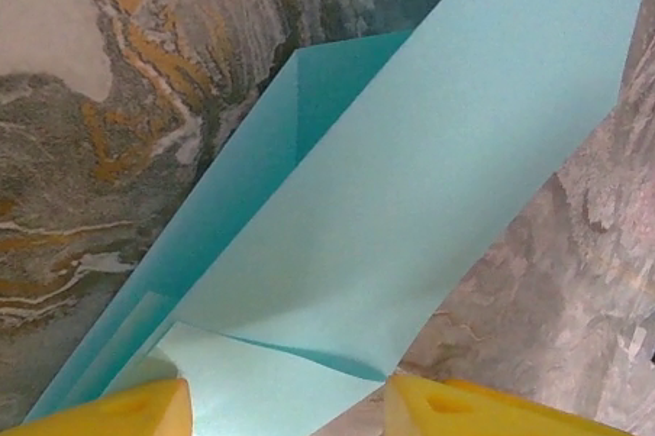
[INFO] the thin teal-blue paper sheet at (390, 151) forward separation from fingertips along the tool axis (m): 0.032
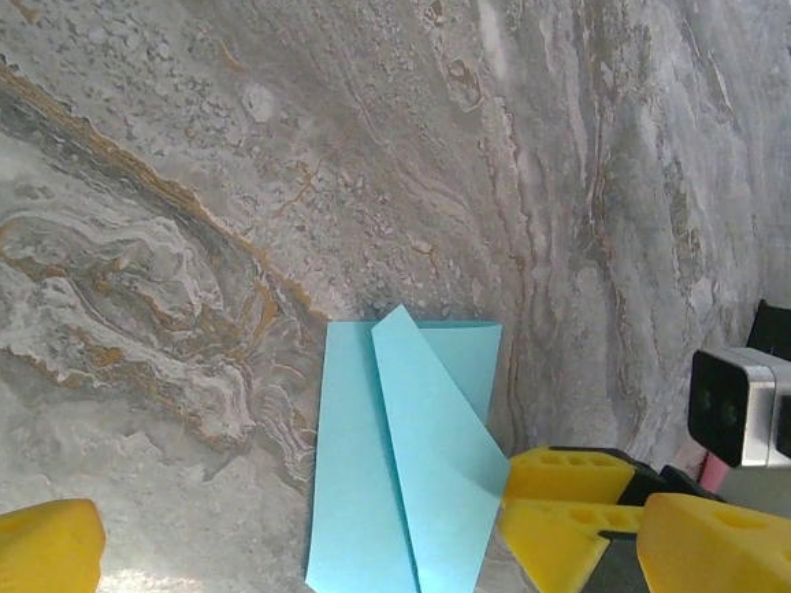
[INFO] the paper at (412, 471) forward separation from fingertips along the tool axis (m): 0.107
